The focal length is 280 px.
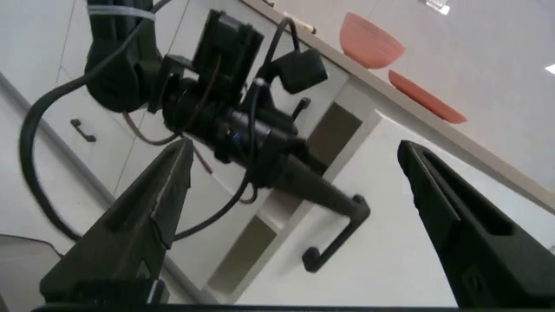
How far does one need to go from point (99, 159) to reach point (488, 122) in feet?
4.04

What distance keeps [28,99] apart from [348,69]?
3.848 feet

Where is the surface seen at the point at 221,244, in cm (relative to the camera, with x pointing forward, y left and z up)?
(69.0, 13.3, -21.8)

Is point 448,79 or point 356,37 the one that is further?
point 448,79

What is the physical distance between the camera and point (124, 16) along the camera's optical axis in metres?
0.24

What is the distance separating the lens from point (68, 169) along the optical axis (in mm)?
977

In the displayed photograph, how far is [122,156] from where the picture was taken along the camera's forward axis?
814 mm

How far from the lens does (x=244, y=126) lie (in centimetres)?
25.4

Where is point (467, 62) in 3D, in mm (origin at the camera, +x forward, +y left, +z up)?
(891, -610, 296)

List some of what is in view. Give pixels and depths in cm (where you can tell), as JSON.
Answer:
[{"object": "plate", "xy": [426, 95]}, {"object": "bowl", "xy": [371, 39], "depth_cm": 54.6}]

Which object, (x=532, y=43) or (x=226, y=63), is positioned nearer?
(x=226, y=63)

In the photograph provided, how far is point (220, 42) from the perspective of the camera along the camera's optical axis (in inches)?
9.63

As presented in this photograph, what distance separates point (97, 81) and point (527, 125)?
3.627ft

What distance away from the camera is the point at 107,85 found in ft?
0.86

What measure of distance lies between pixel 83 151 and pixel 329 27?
956 millimetres

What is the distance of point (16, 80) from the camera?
3.434 ft

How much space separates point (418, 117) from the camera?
0.45m

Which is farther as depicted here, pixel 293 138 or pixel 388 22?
pixel 388 22
